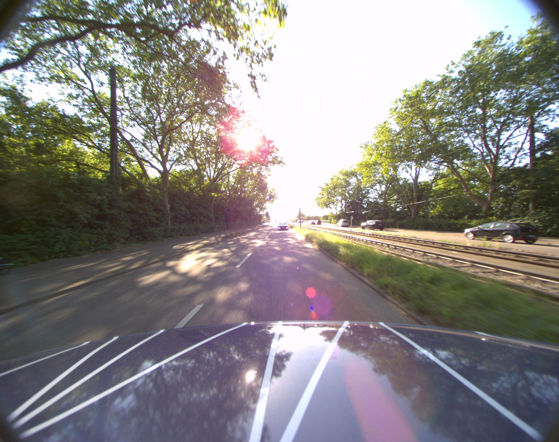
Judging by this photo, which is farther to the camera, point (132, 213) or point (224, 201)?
point (224, 201)

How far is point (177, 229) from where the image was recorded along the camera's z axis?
57.8 feet

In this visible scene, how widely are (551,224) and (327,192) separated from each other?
1995 inches

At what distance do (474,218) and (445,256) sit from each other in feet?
72.1

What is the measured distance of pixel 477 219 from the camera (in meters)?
22.7

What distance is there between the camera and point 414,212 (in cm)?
3219

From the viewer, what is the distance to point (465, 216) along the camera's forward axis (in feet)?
76.5

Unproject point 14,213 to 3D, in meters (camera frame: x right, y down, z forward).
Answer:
(-9.66, -0.36, 7.12)

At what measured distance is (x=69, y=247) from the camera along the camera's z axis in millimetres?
8865

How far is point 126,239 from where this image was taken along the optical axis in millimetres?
13677

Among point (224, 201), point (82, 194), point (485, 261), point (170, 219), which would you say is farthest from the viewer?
point (224, 201)

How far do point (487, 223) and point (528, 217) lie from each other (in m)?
3.72

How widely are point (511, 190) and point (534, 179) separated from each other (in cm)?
258

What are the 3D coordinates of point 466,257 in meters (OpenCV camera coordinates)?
(6.87, 1.27, 7.24)

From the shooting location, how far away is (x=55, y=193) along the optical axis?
27.0 feet

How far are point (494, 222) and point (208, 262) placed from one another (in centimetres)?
2687

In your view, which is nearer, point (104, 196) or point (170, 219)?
point (104, 196)

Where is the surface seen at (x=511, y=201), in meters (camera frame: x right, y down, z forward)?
(23.21, -2.14, 19.75)

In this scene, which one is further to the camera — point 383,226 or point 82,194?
point 383,226

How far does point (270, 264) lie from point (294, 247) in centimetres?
488

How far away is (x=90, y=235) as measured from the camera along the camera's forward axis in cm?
1023

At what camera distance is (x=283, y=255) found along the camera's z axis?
9587mm

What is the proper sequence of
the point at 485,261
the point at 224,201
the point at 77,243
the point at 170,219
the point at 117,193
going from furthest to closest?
the point at 224,201, the point at 170,219, the point at 117,193, the point at 77,243, the point at 485,261
